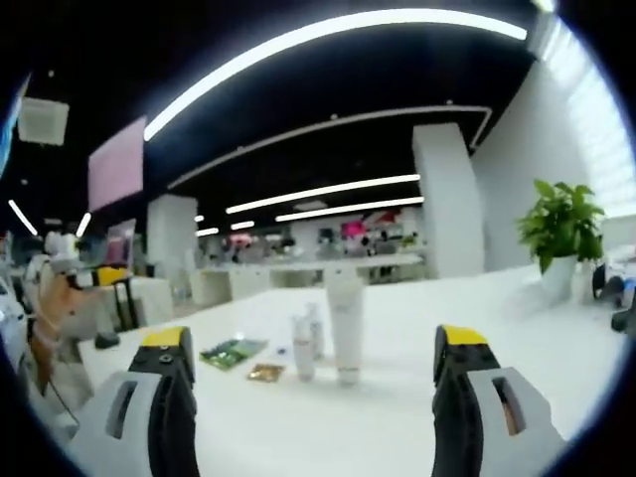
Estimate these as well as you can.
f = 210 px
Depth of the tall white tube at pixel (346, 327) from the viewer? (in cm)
Approximately 30.5 centimetres
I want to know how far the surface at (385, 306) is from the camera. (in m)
Approximately 0.753 metres
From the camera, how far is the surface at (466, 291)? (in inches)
Approximately 28.4 inches
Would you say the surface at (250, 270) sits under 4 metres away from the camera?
Yes
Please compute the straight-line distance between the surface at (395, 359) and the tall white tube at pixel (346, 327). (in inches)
Approximately 7.5 inches
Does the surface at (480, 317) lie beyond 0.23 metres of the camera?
Yes
